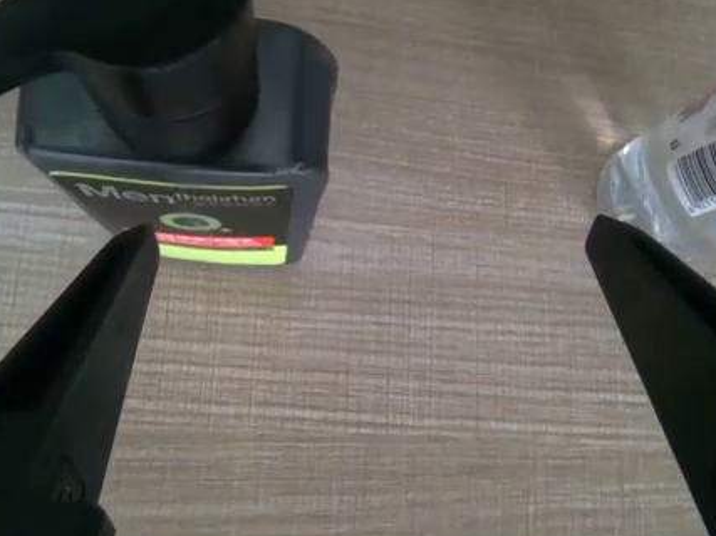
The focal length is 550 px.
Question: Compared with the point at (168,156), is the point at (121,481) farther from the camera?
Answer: yes

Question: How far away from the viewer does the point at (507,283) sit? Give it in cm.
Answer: 20.9 centimetres

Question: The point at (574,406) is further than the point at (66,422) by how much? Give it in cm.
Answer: 13.2 centimetres

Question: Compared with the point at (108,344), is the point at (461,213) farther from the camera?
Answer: yes

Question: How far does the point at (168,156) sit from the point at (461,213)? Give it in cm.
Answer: 14.0 centimetres

